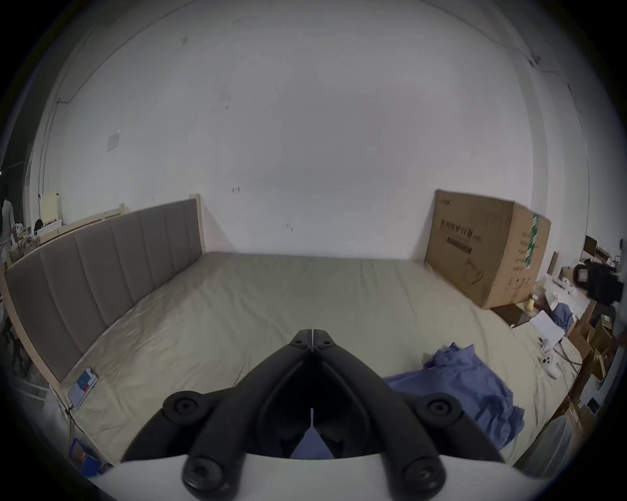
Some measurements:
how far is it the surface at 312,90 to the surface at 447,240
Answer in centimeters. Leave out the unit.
117.7

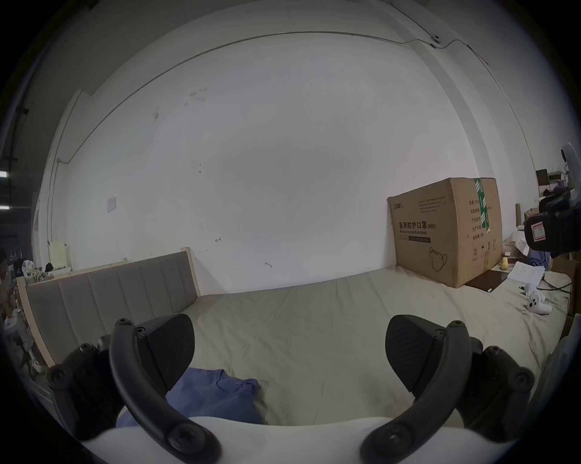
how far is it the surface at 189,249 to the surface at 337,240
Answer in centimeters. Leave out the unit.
108.5

